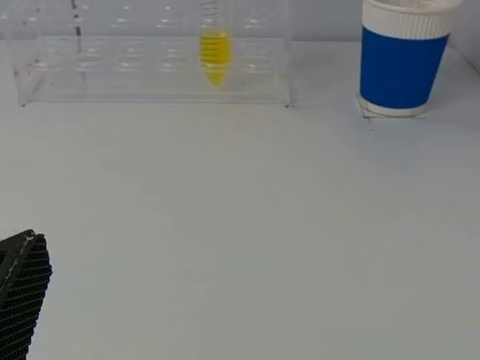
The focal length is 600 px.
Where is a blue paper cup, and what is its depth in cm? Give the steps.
Pixel: (400, 26)
Edge pixels: (361, 48), (442, 51)
Size in the image = sqrt((442 - 361)^2 + (51 - 48)^2) = 81 px
Physical size ≈ 6.3 cm
Distance = focal length * physical size / size in the image = 600 * 6.3 / 81 = 46.7 cm
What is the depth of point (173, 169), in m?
0.43
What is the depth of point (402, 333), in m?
0.30
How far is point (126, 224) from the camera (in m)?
0.37
